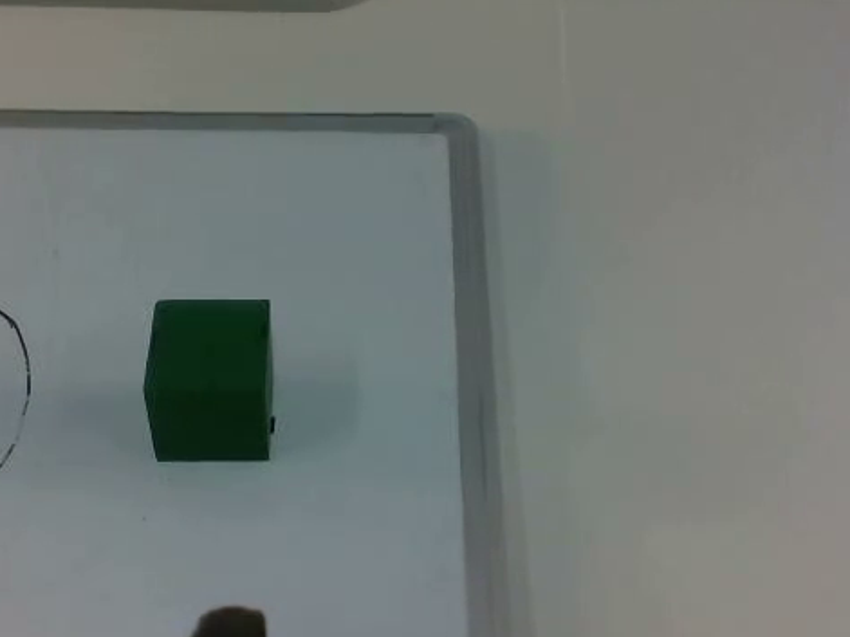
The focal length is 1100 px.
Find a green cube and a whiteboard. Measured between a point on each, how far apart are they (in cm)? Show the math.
Green cube: at (210, 352), depth ~ 44.7 cm
Whiteboard: at (20, 627), depth ~ 42.5 cm
Difference in the image plane ~ 12.8 cm
Depth difference = 44.7 - 42.5 = 2.2 cm
Total distance = sqrt(difference in the image plane**2 + depth difference**2) = sqrt(12.8**2 + 2.2**2) = 13.0 cm
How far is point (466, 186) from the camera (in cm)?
58.9
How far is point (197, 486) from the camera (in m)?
0.465
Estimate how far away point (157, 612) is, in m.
0.427
